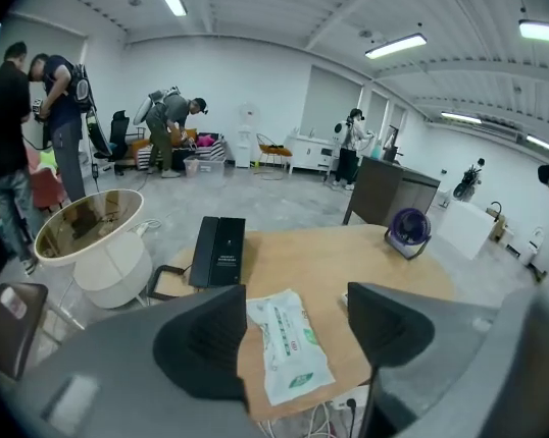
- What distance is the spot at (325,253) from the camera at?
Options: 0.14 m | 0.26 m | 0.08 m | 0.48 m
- 0.48 m
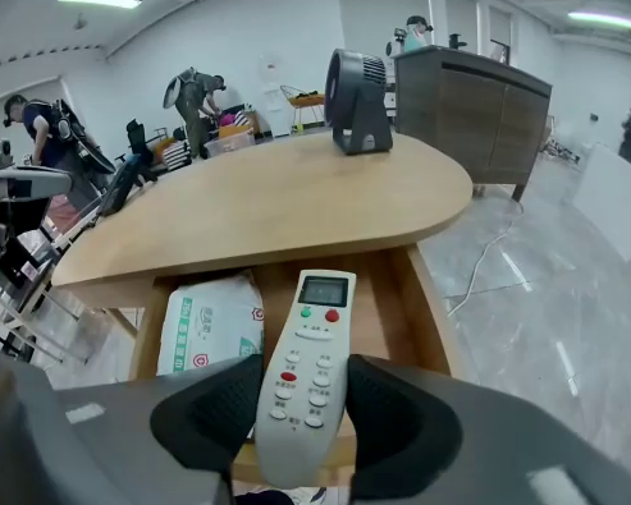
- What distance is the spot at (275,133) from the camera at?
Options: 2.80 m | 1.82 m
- 2.80 m
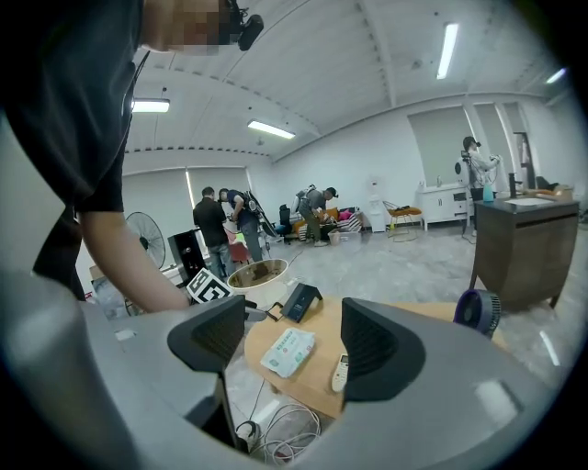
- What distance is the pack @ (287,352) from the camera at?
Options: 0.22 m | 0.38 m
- 0.38 m
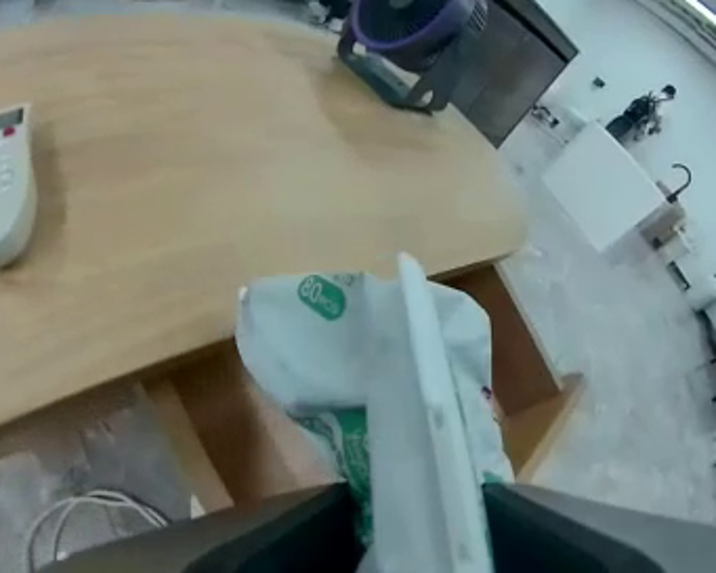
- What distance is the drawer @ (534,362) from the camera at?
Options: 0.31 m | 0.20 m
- 0.31 m
